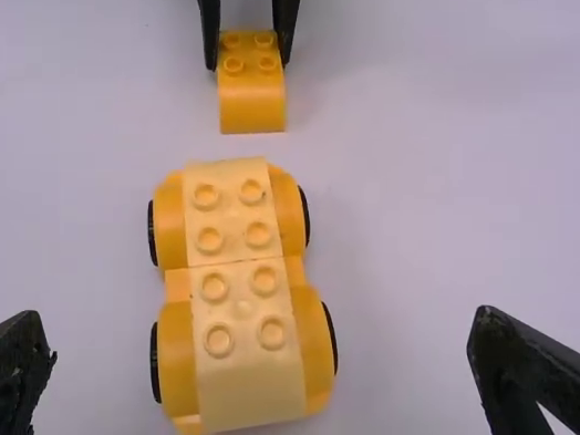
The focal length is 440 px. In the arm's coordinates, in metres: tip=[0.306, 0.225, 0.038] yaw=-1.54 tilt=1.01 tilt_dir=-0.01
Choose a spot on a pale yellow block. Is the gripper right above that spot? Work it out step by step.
Pale yellow block: pixel (250, 384)
Where the gripper would land: (250, 364)
Error right in the image ≈ 0.001 m
Error up in the image ≈ -0.005 m
Image right, in the arm's axes = (cos(yaw), sin(yaw)) = (cos(-1.54), sin(-1.54)) = (0.031, -1.000)
Image up, in the arm's axes = (-sin(yaw), cos(yaw)) = (1.000, 0.031)
Move = error right * image right + error up * image up = 0.001 * (0.031, -1.000) + (-0.005) * (1.000, 0.031) = (-0.005, -0.001) m
Goal = tip + move = (0.306, 0.225) + (-0.005, -0.001) = (0.301, 0.224) m
Distance to move = sqrt((-0.005)^2 + (-0.001)^2) = 0.005 m
Lined up (within 0.02 m)? 0.005 < 0.02, so yes
